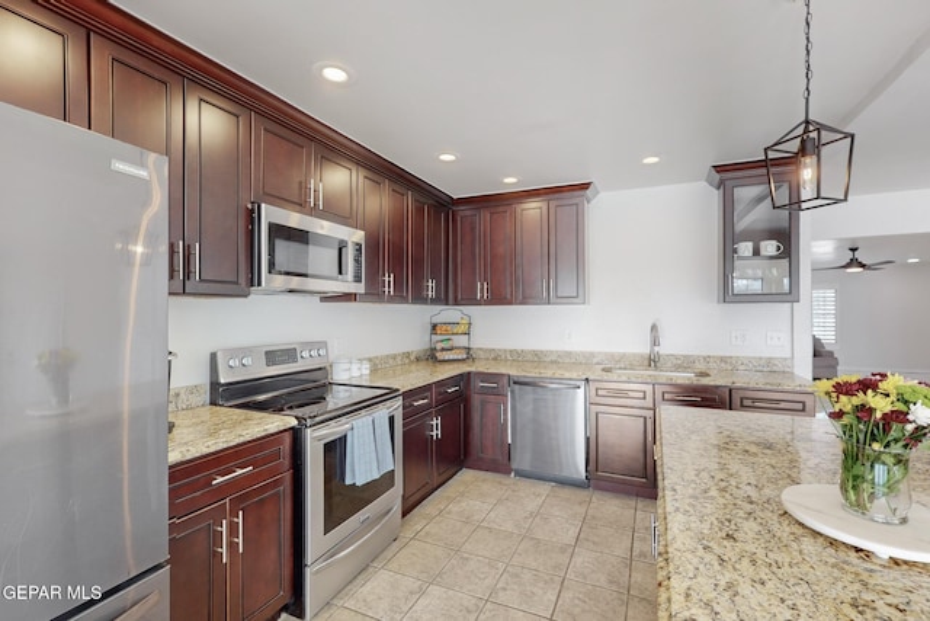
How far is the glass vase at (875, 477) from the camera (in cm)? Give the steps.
Endpoints: (875, 449), (875, 521)
True size ≈ 15.4 cm
Size in the image = 521 − 449 = 72 px
Focal length ≈ 420 px
Distance = focal length × true size / size in the image = 420 × 15.4 / 72 = 89.8 cm
